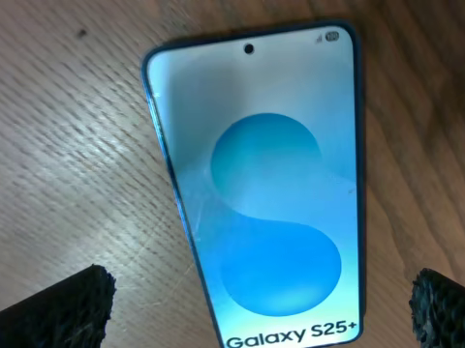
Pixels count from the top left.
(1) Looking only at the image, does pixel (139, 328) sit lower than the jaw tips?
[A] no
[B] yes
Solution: B
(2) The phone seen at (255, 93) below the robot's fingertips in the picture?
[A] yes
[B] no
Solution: B
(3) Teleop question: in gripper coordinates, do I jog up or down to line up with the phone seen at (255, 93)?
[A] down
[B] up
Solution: B
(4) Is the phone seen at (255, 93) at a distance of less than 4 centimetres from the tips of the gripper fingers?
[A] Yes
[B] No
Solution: B
